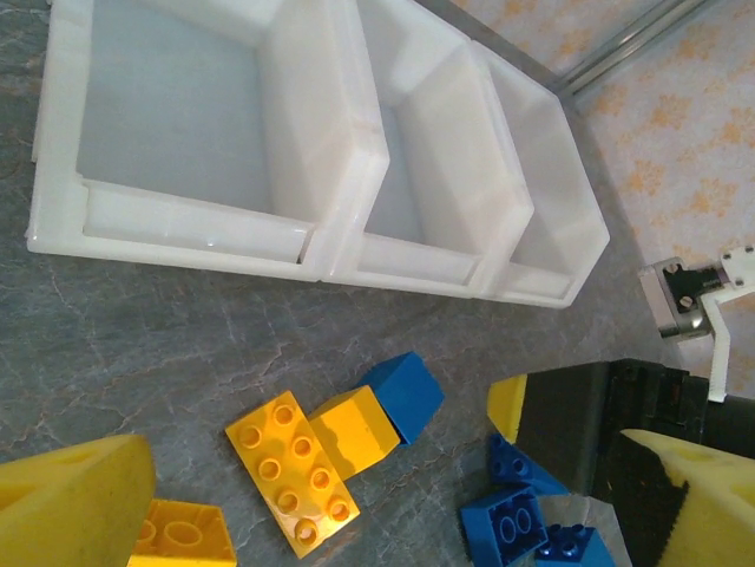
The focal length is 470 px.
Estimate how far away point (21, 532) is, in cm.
6.2
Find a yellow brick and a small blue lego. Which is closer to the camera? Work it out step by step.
Yellow brick: at (358, 436), depth ≈ 21.1 cm
Small blue lego: at (575, 546), depth ≈ 28.2 cm
Compare the depths: 21.1 < 28.2
Closer to the camera: yellow brick
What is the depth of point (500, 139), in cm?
29.8
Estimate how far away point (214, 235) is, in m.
0.192
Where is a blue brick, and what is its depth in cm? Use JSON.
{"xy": [409, 396], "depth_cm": 23.5}
